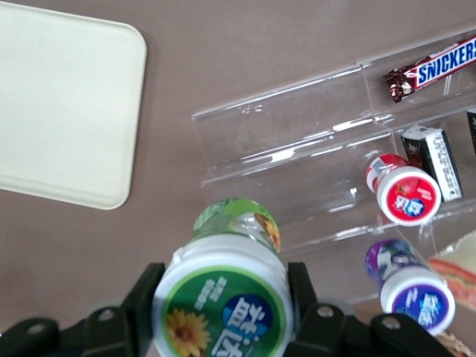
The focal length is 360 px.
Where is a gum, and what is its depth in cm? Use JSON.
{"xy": [225, 304], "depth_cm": 13.1}
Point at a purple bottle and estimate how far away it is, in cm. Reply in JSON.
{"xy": [410, 287], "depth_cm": 28.2}
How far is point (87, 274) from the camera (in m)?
0.554
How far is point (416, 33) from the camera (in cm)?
46.4
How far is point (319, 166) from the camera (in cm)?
49.7
